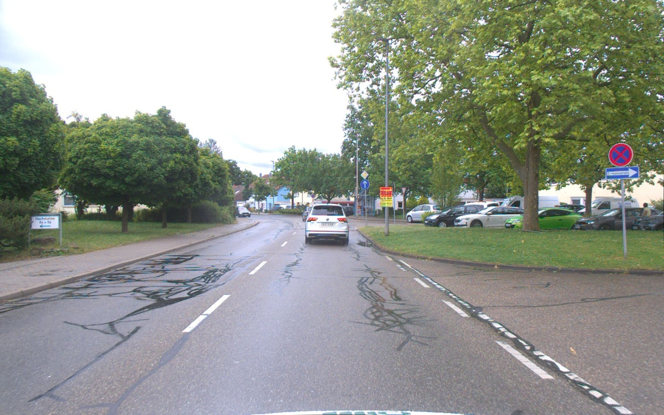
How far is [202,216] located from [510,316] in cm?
3733

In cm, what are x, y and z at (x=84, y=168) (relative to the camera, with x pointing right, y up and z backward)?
(-1114, 150, -2458)

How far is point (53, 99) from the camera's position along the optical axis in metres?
19.3

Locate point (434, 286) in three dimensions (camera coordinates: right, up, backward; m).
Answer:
(1.98, -1.59, -11.34)

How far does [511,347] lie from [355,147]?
2254 inches

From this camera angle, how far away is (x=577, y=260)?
14755mm

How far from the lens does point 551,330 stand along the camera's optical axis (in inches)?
288

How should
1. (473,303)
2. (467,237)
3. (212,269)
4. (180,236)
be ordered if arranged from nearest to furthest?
(473,303) < (212,269) < (467,237) < (180,236)

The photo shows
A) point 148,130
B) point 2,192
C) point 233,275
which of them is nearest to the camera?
point 233,275

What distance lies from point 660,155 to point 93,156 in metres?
24.3

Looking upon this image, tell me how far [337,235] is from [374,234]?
17.8 ft

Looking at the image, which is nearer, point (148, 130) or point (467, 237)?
point (467, 237)

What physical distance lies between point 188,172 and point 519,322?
21958mm

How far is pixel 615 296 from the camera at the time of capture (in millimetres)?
10268

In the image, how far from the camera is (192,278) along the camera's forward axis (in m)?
12.5

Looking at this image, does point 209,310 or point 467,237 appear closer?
point 209,310

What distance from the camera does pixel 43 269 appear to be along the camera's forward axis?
13785mm

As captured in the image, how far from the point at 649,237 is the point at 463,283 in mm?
8687

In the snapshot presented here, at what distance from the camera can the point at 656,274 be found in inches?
541

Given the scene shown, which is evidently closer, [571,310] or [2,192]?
[571,310]

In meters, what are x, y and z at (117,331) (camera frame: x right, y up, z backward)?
(-2.85, -1.56, -7.21)

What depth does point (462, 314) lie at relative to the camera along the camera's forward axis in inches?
336

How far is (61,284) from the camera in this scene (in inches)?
453
